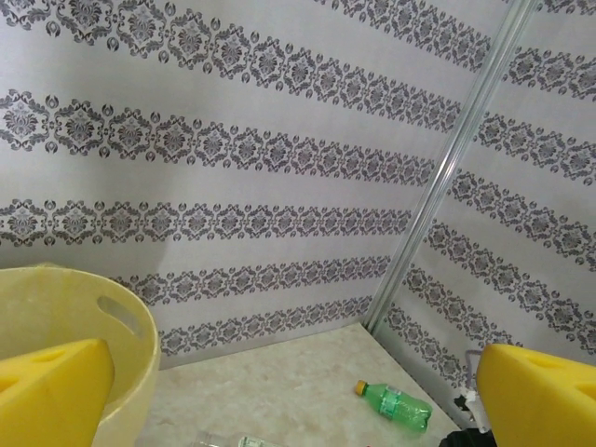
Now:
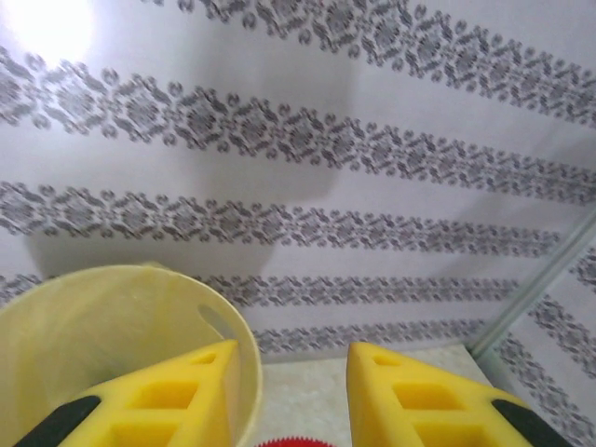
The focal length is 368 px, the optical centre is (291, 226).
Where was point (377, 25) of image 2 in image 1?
[222, 47]
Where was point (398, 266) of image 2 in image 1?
[284, 253]
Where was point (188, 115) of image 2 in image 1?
[67, 125]
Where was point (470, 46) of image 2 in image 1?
[300, 62]
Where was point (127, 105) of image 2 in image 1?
[6, 118]
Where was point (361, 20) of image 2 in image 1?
[209, 44]
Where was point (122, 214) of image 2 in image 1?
[9, 222]
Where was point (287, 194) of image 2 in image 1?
[169, 192]
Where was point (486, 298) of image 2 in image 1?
[368, 275]
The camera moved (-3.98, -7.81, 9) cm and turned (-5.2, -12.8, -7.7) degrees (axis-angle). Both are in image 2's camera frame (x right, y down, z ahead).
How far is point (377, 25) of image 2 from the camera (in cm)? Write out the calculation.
In image 1: (222, 47)
Lens distortion: small
Corrected for the turn = (222, 47) rotated by (5.2, 12.8, 7.7) degrees = (331, 3)
Shift in x = 331 - 377 = -46 px
Pixels from centre = 331 - 291 = 40 px
Depth = (focal length · move right - pixels from centre · move ahead) / shift = (368 · (-3.98) - 40 · 9) / (-46) = (-1464.64 - 360) / (-46) = -1824.64 / (-46) = 39.7 cm
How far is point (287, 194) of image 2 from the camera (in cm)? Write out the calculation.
In image 1: (169, 192)
Lens distortion: small
Corrected for the turn = (169, 192) rotated by (5.2, 12.8, 7.7) degrees = (262, 150)
Shift in y = 150 - 194 = -44 px
Pixels from centre = 150 - 226 = -76 px
Depth = (focal length · move down - pixels from centre · move ahead) / shift = (368 · (-7.81) - (-76) · 9) / (-44) = (-2874.08 - (-684)) / (-44) = -2190.08 / (-44) = 49.8 cm
